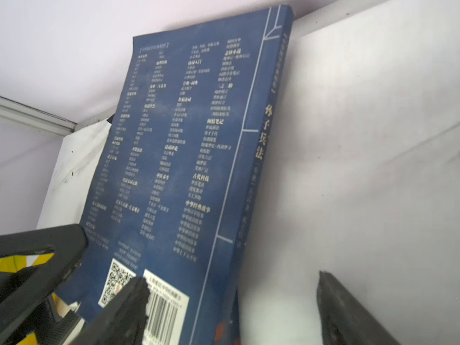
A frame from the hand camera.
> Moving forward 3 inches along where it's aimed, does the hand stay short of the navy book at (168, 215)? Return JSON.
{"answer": false}
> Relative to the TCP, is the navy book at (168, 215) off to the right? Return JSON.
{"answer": false}
